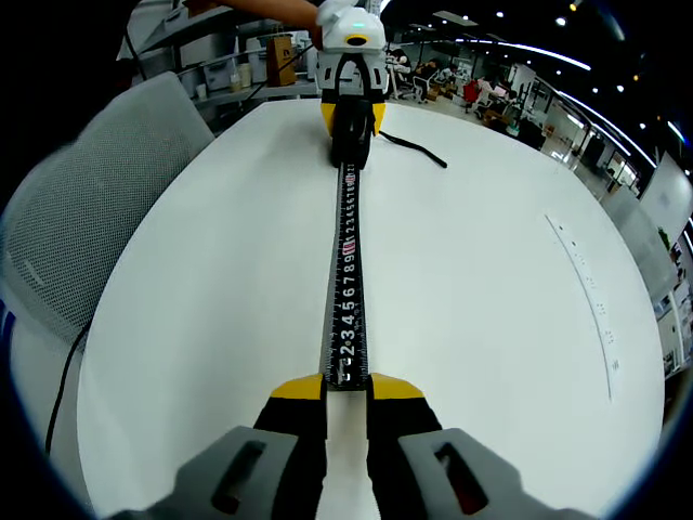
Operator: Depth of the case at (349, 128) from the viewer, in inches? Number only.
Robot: 8.9
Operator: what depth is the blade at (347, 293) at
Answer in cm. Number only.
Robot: 15.6
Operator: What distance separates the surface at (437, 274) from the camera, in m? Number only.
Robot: 0.180
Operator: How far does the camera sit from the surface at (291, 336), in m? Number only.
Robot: 0.143
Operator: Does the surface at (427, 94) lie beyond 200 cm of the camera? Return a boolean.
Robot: True
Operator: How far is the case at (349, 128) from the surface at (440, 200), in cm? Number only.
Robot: 13.4
